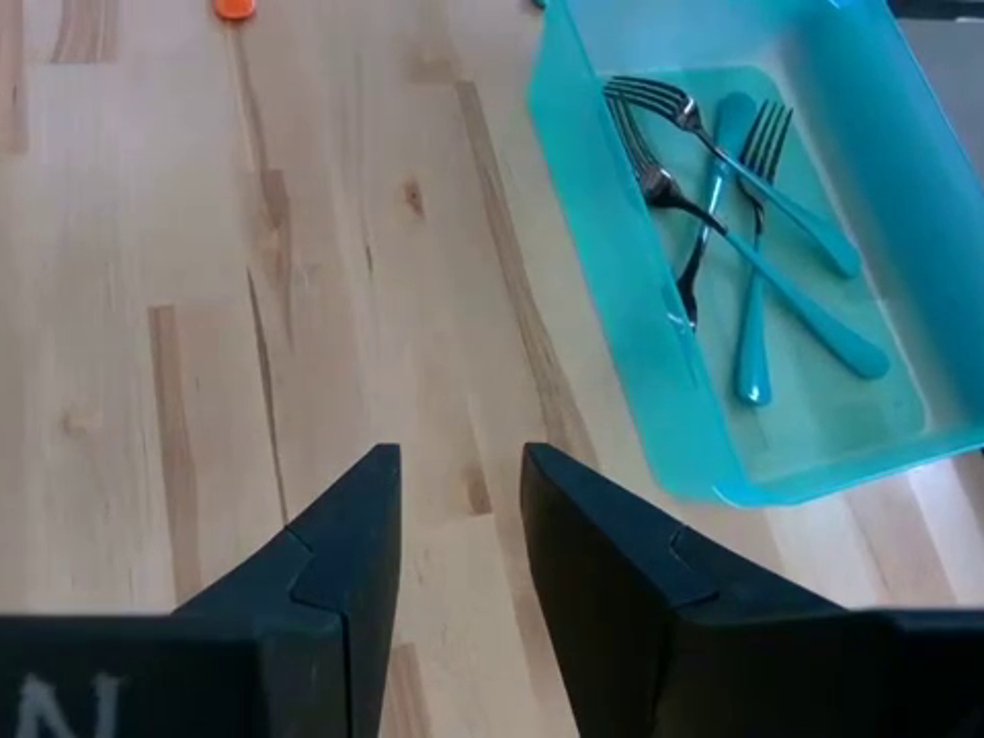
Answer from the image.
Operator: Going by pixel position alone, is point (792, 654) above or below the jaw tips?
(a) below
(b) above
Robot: (a) below
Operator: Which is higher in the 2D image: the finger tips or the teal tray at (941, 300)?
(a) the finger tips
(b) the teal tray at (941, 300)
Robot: (b) the teal tray at (941, 300)
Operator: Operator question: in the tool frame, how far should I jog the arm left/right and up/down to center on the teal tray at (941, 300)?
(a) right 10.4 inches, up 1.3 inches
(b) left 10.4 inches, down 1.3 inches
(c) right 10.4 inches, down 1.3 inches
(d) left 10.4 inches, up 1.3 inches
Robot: (c) right 10.4 inches, down 1.3 inches
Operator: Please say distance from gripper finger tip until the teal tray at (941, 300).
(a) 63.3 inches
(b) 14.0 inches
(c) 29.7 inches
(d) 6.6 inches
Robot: (b) 14.0 inches
